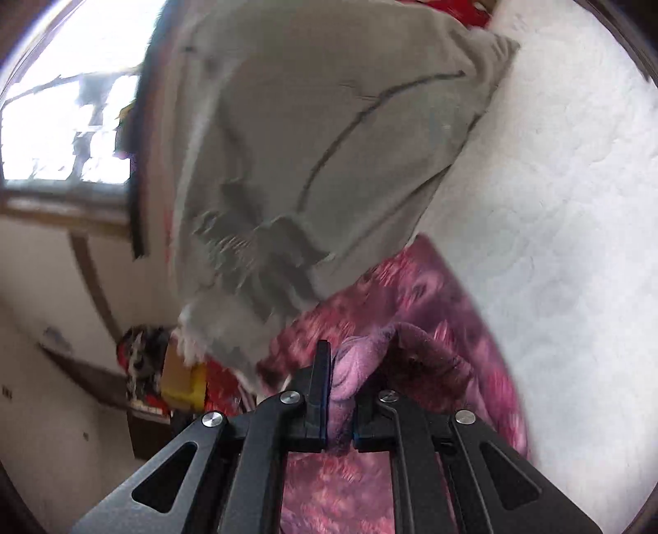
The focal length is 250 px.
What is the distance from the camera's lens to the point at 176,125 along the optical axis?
0.645ft

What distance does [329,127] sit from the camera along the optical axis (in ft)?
0.556

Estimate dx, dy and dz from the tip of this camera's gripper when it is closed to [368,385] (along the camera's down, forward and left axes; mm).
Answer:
(3, -38, -13)

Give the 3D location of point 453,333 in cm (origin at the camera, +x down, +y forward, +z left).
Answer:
(3.4, 14.9, -7.8)

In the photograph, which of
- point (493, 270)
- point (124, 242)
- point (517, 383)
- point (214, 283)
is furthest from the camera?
point (124, 242)

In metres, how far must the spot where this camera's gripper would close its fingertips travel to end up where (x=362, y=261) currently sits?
0.123

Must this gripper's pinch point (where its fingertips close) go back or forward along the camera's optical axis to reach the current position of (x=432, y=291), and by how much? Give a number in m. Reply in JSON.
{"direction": "forward", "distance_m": 0.042}

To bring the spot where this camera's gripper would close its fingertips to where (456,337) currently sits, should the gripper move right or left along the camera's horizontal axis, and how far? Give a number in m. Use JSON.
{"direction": "right", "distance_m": 0.077}

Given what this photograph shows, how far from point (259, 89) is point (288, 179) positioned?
0.277 ft

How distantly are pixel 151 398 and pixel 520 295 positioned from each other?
1.295 m

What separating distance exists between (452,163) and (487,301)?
0.118 m

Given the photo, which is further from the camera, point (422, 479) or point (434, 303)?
point (434, 303)

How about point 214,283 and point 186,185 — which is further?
point 214,283

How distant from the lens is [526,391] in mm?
98

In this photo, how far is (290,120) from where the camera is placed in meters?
0.169

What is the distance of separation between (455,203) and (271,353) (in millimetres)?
286

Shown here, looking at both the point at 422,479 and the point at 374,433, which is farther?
the point at 374,433

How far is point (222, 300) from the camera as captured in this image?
32.9 centimetres

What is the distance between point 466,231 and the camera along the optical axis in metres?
0.159

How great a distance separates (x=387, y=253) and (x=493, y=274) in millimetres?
106

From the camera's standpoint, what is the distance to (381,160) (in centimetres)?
18.1

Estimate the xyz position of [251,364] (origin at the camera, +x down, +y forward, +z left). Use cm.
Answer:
(14.6, 40.9, 14.2)

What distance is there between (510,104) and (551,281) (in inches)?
5.27

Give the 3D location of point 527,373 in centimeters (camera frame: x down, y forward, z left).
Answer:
(5.0, 10.1, -10.5)

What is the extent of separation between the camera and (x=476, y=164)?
6.02 inches

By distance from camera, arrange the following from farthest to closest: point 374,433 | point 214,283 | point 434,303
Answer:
1. point 214,283
2. point 434,303
3. point 374,433

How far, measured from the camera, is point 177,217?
26.3 centimetres
